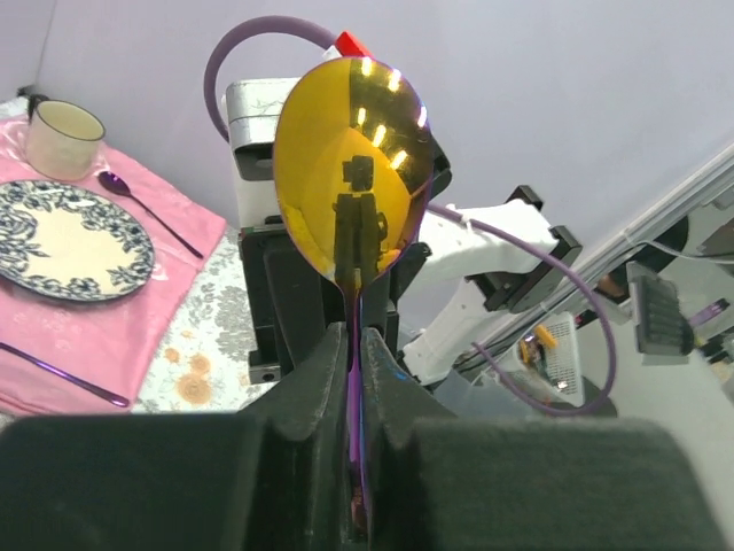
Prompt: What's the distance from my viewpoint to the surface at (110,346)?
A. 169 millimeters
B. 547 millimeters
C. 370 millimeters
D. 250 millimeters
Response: B

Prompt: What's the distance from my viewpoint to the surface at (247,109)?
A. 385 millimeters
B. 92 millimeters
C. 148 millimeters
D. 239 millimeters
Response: C

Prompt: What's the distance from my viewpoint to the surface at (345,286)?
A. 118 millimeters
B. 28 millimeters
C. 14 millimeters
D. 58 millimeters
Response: A

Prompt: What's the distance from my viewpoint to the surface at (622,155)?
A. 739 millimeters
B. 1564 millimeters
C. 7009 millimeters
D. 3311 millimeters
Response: A

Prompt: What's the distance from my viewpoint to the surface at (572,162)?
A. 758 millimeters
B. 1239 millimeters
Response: A

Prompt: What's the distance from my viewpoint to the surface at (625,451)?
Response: 32 millimeters

